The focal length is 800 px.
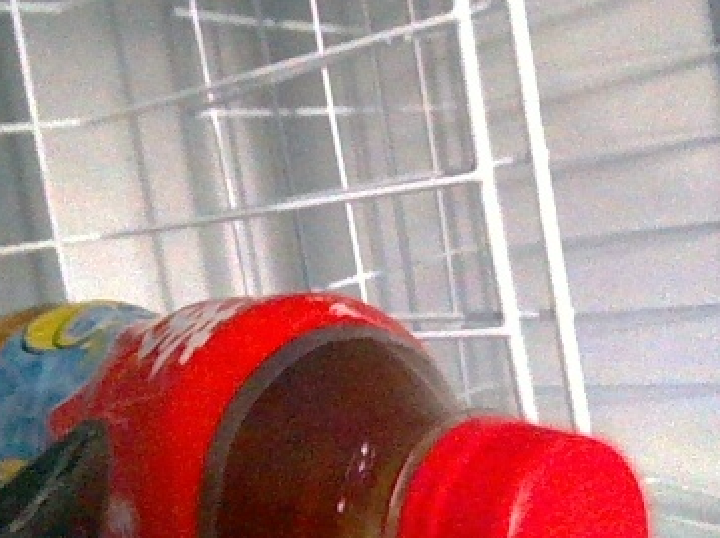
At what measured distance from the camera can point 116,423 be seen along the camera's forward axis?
0.133 m

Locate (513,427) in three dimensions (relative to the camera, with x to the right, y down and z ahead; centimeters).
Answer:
(1.8, 1.9, 9.3)

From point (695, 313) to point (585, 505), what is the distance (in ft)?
1.128

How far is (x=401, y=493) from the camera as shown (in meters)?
0.095

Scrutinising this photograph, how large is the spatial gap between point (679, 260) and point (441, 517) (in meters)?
0.348

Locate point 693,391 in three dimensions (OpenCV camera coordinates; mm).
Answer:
(171, 63, 407)

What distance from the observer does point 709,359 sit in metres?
0.399

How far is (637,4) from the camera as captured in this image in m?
0.389

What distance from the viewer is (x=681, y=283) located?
401mm

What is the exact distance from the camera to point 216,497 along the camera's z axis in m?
0.114

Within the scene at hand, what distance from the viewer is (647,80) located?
1.289 ft

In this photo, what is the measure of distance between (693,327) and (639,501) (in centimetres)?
33.9

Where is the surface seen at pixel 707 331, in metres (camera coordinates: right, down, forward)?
(0.174, 0.032, 0.397)

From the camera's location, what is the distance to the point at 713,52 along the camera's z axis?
372mm

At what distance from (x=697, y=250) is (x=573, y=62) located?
0.376 ft

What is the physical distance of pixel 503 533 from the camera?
0.268 ft

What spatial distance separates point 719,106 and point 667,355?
128 mm
